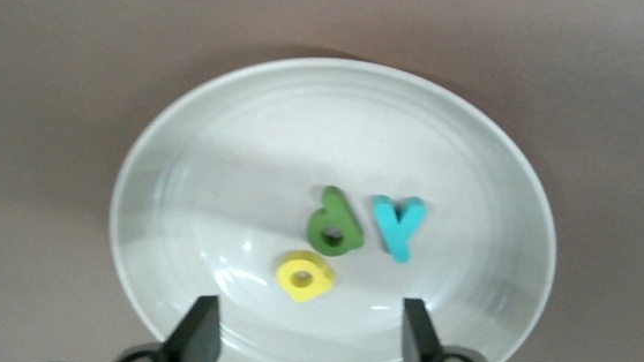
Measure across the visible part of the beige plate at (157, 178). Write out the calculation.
True size ~ 19.3 cm
Edges: (110, 238), (555, 238)
Size in the image = 555 - 110 = 445 px
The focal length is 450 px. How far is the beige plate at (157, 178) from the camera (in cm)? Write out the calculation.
Distance = focal length * true size / size in the image = 450 * 19.3 / 445 = 19.5 cm
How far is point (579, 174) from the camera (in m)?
0.201
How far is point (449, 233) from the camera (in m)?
0.213
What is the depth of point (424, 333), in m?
0.128
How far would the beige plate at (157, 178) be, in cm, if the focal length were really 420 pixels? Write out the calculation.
Distance = focal length * true size / size in the image = 420 * 19.3 / 445 = 18.2 cm
